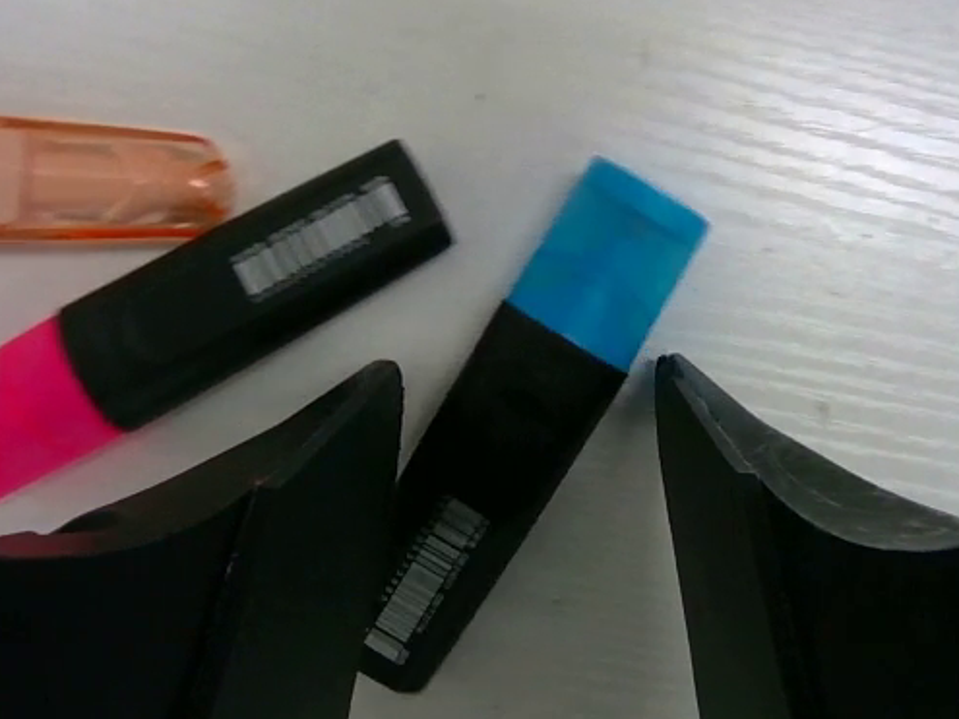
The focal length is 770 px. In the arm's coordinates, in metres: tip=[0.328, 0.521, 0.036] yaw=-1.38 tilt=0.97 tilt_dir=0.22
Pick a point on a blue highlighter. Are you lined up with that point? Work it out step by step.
Blue highlighter: pixel (549, 363)
Going straight down, the gripper lands at: (529, 375)
Gap right in the image ≈ 0.005 m
Gap up in the image ≈ 0.003 m
Image right, in the arm's axes = (cos(yaw), sin(yaw)) = (cos(-1.38), sin(-1.38)) = (0.190, -0.982)
Image up, in the arm's axes = (-sin(yaw), cos(yaw)) = (0.982, 0.190)
Move = gap right × image right + gap up × image up = 0.005 × (0.190, -0.982) + 0.003 × (0.982, 0.190) = (0.004, -0.004) m
New position = tip + move = (0.328, 0.521) + (0.004, -0.004) = (0.332, 0.517) m
Length of the move = √(0.004² + (-0.004)²) = 0.006 m
Lined up (within 0.02 m)? 0.006 < 0.02, so yes
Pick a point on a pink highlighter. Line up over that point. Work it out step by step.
Pink highlighter: pixel (161, 334)
Going straight down, the gripper lands at: (529, 375)
Gap right in the image ≈ -0.068 m
Gap up in the image ≈ 0.009 m
Image right, in the arm's axes = (cos(yaw), sin(yaw)) = (cos(-1.38), sin(-1.38)) = (0.190, -0.982)
Image up, in the arm's axes = (-sin(yaw), cos(yaw)) = (0.982, 0.190)
Move = gap right × image right + gap up × image up = -0.068 × (0.190, -0.982) + 0.009 × (0.982, 0.190) = (-0.004, 0.068) m
New position = tip + move = (0.328, 0.521) + (-0.004, 0.068) = (0.324, 0.589) m
Length of the move = √((-0.004)² + 0.068²) = 0.068 m
Lined up before moving (within 0.02 m)? 0.068 ≥ 0.02, so no
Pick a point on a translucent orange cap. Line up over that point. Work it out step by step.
Translucent orange cap: pixel (12, 179)
Going straight down, the gripper lands at: (529, 375)
Gap right in the image ≈ -0.096 m
Gap up in the image ≈ 0.039 m
Image right, in the arm's axes = (cos(yaw), sin(yaw)) = (cos(-1.38), sin(-1.38)) = (0.190, -0.982)
Image up, in the arm's axes = (-sin(yaw), cos(yaw)) = (0.982, 0.190)
Move = gap right × image right + gap up × image up = -0.096 × (0.190, -0.982) + 0.039 × (0.982, 0.190) = (0.020, 0.102) m
New position = tip + move = (0.328, 0.521) + (0.020, 0.102) = (0.348, 0.623) m
Length of the move = √(0.020² + 0.102²) = 0.104 m
Lined up before moving (within 0.02 m)? 0.104 ≥ 0.02, so no
